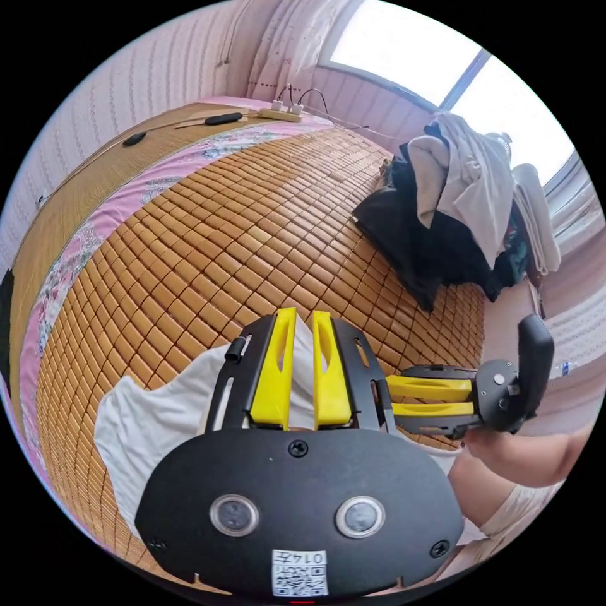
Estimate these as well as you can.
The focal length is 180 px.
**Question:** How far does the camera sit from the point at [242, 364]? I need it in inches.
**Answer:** 3.1 inches

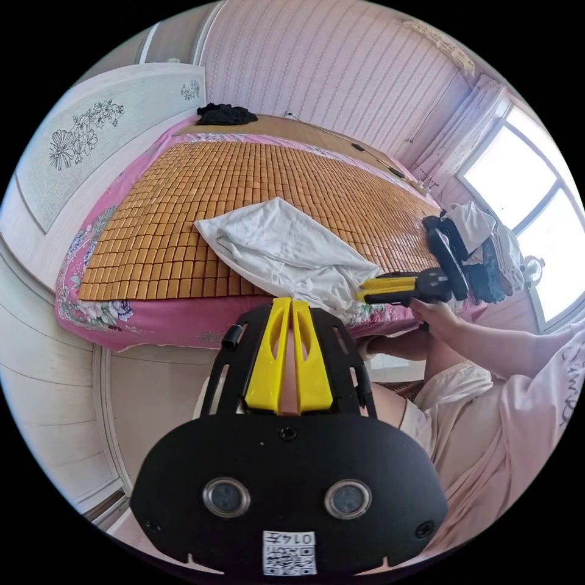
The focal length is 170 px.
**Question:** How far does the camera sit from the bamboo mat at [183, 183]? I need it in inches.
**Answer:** 15.9 inches

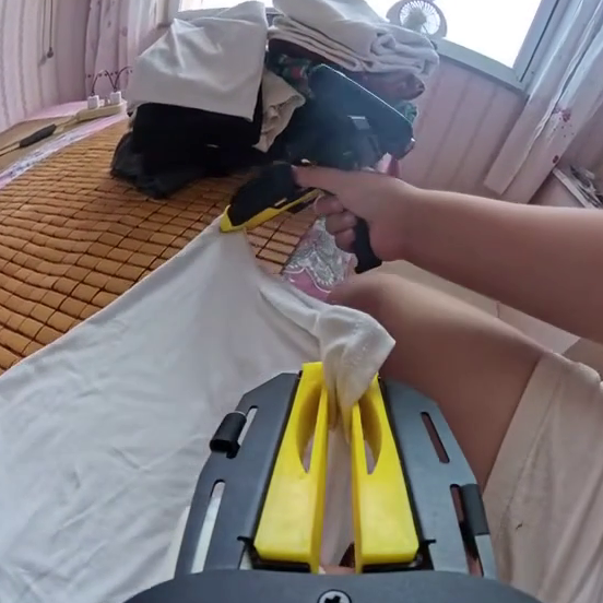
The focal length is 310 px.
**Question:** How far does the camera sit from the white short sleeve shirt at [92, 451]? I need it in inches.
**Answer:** 7.7 inches

